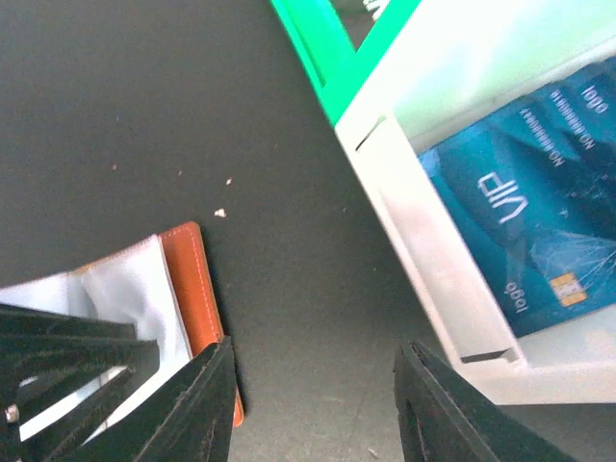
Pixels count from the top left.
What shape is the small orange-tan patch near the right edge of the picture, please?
Roughly rectangular
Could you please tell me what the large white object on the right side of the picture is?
An open bin or tray
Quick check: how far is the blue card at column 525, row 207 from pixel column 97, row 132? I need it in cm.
24.3 cm
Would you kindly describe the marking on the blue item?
It has a white, angular line logo printed on it.
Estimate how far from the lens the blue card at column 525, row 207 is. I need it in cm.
Looks like 14.7 cm.
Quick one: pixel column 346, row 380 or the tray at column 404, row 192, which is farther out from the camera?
Looks like pixel column 346, row 380.
